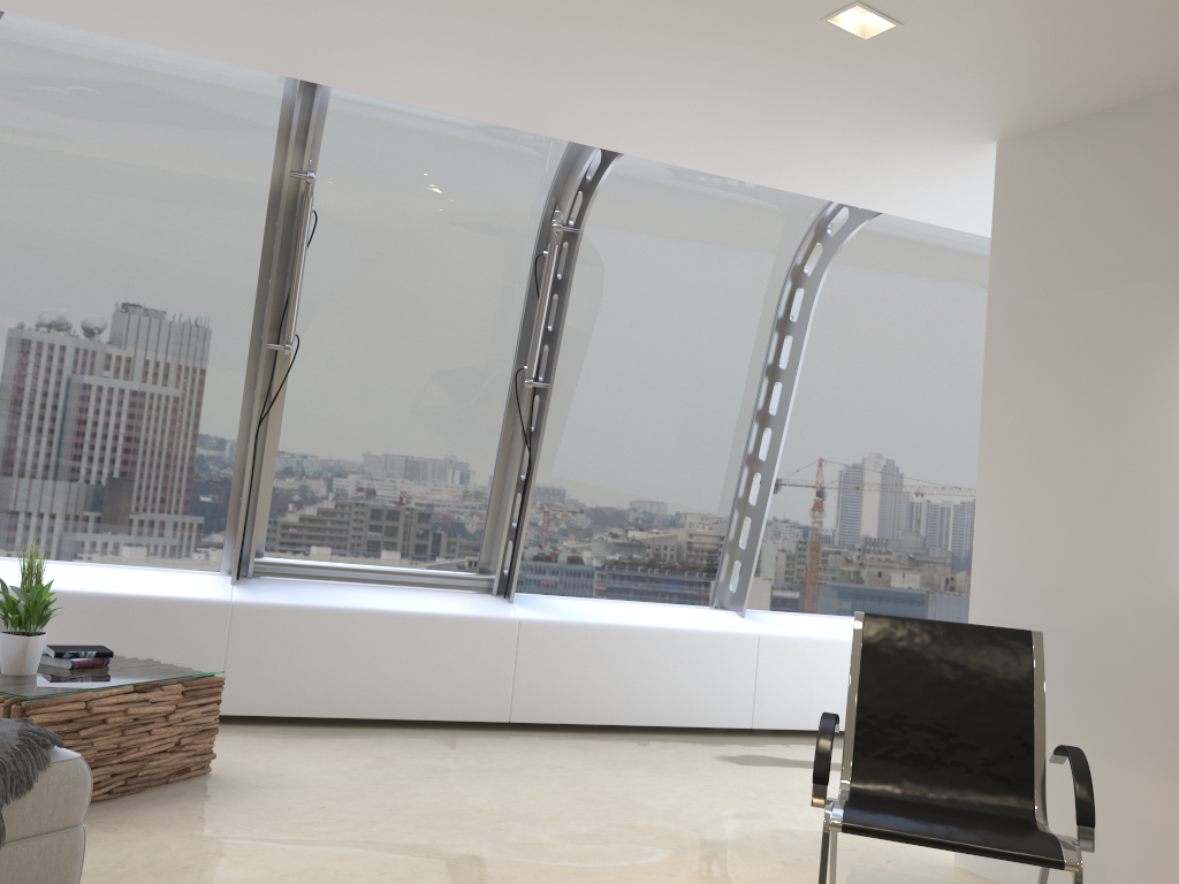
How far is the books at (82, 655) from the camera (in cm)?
415.7
